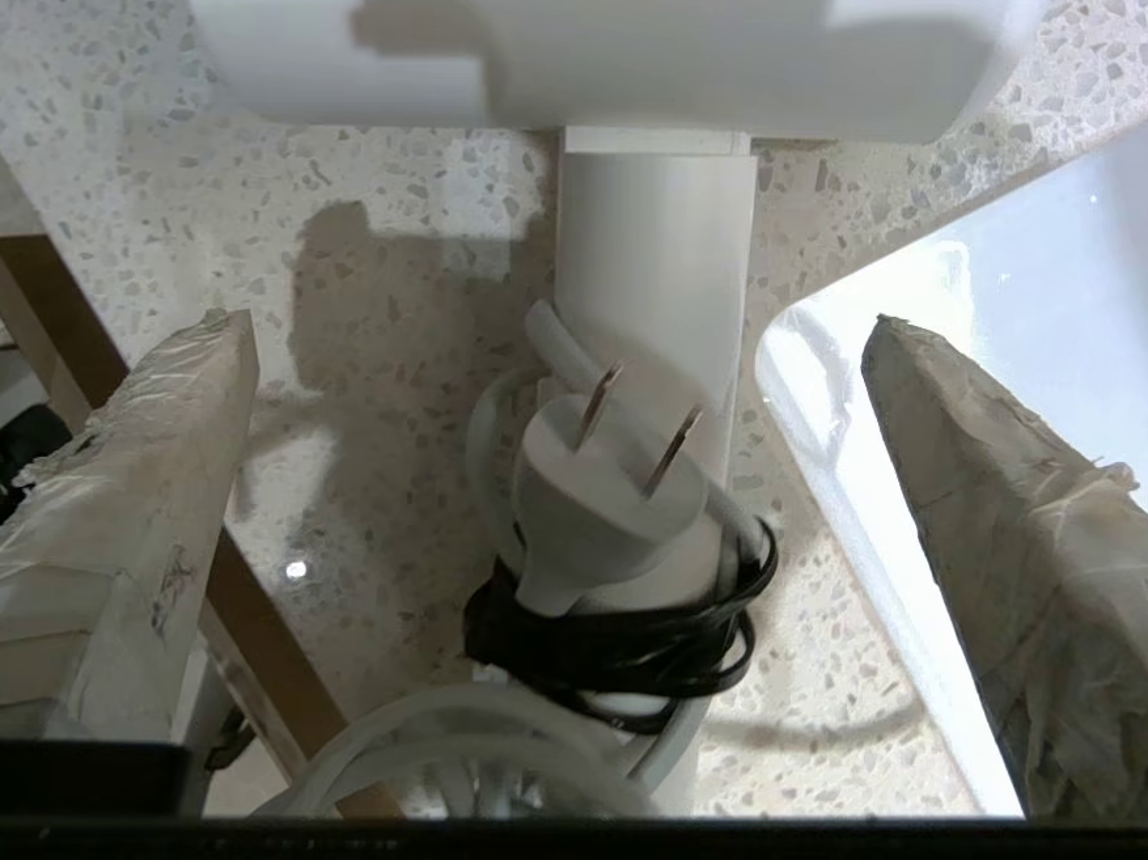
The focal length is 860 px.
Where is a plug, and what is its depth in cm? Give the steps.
Location: (610, 488)
Opposite edges: (605, 376), (613, 583)
Apparent span = sqrt((613 - 605)^2 + (583 - 376)^2) = 207 px
Real span: about 3.5 cm
Distance = focal length * real span / apparent span = 860 * 3.5 / 207 = 14.5 cm
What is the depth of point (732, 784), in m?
0.21
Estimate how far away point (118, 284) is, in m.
0.21
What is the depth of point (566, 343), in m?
0.15
